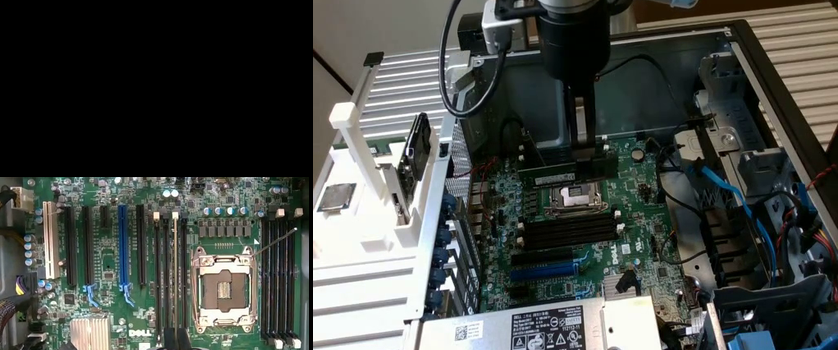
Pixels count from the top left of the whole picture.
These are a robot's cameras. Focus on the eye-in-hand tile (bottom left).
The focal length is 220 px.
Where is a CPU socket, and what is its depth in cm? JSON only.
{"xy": [225, 288], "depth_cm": 25.7}
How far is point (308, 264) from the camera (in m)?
0.252
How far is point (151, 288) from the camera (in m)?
0.259
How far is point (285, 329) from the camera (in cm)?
26.0
